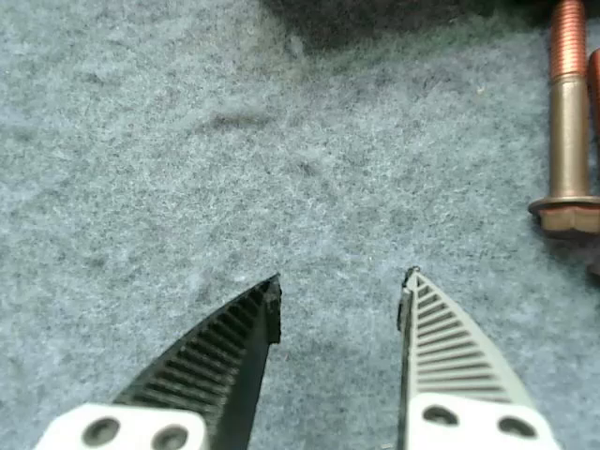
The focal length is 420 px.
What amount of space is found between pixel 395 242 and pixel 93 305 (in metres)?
0.11

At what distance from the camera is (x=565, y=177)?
122mm

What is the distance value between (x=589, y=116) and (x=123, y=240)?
0.16 m

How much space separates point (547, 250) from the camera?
130mm

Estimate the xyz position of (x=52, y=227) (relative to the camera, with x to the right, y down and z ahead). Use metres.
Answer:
(-0.091, 0.001, 0.156)

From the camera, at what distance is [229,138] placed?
0.489 feet

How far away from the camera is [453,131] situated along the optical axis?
0.453 ft

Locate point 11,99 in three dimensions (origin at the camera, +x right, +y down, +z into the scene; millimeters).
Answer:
(-112, -48, 165)

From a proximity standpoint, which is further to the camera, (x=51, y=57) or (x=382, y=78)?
(x=51, y=57)

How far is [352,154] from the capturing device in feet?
0.47

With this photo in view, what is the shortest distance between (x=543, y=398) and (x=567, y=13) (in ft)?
0.39

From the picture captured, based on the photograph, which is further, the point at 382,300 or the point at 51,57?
the point at 51,57

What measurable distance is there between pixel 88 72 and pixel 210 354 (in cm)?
12.4

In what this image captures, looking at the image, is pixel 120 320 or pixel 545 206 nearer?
pixel 545 206

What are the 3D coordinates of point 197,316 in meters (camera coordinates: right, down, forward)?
(-0.035, 0.032, 0.145)

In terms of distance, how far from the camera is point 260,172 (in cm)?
14.6

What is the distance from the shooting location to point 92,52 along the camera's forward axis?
0.16m

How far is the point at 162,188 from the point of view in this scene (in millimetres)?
151

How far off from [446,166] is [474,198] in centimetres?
1.3

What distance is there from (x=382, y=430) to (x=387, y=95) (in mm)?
108

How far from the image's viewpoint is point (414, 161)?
13.9 cm
